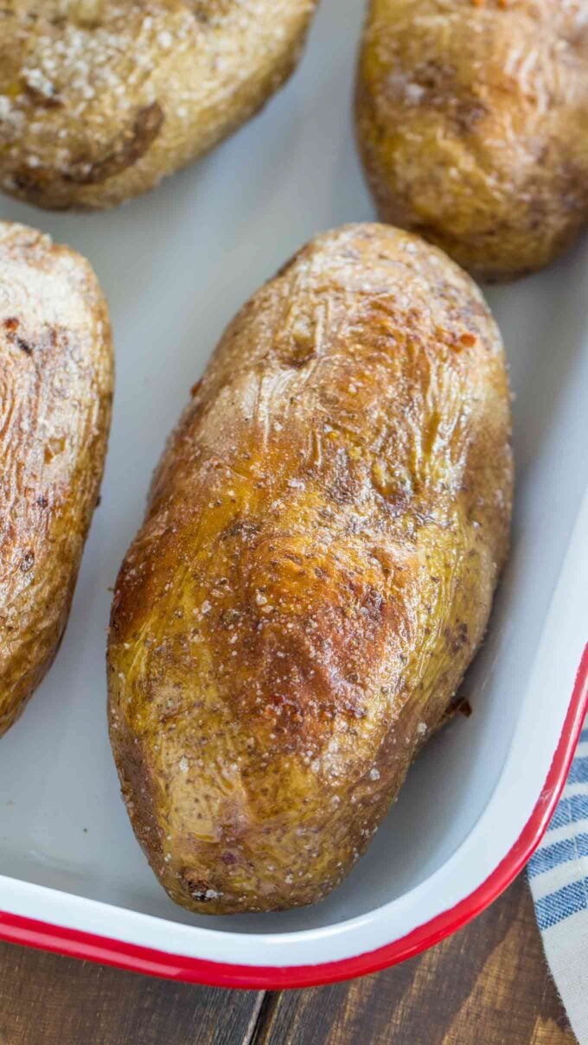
Checking: how far is the baked potato located at (308, 570) from my camera right now?

281 millimeters.

Please determine how far apart the baked potato located at (308, 570) and pixel (533, 220) are.

99 millimeters.

Ranking pixel (569, 595) and pixel (533, 220) by distance from the camera, which comes out farther?

Pixel (533, 220).

100 millimeters — is pixel (248, 529) closer than that to the camera? Yes or no?

No.

